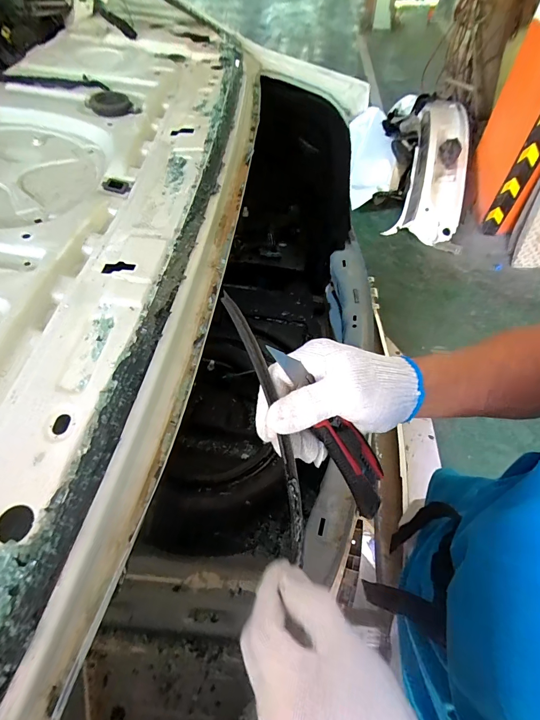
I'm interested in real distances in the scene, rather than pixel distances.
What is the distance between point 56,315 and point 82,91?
0.42 m

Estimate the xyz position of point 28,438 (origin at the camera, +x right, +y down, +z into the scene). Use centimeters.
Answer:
(-18.6, 6.0, 26.5)

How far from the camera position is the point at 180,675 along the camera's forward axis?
616 mm

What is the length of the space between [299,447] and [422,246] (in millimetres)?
2438

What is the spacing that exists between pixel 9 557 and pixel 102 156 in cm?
48.8

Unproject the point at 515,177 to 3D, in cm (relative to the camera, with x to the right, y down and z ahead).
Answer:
(142.6, -106.1, 200.4)

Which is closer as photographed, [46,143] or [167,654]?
[46,143]

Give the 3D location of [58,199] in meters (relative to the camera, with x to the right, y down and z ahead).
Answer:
(-0.262, -0.199, 0.428)

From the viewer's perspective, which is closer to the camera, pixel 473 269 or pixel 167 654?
pixel 167 654

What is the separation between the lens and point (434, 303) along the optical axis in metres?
2.01

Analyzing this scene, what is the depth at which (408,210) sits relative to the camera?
2.46 metres

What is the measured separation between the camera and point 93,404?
28.2 cm

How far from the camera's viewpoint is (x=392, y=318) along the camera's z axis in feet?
6.24

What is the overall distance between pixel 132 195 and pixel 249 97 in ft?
1.19

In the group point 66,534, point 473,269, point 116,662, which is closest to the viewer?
point 66,534

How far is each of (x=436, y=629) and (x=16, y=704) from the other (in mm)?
363

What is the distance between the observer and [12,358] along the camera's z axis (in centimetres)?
29.8

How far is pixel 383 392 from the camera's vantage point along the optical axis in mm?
258

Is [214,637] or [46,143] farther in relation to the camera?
[214,637]

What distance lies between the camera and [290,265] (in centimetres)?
120.1

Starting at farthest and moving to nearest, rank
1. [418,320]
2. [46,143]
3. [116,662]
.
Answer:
1. [418,320]
2. [116,662]
3. [46,143]

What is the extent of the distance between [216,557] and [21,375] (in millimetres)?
668

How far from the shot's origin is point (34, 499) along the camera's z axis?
0.798 feet
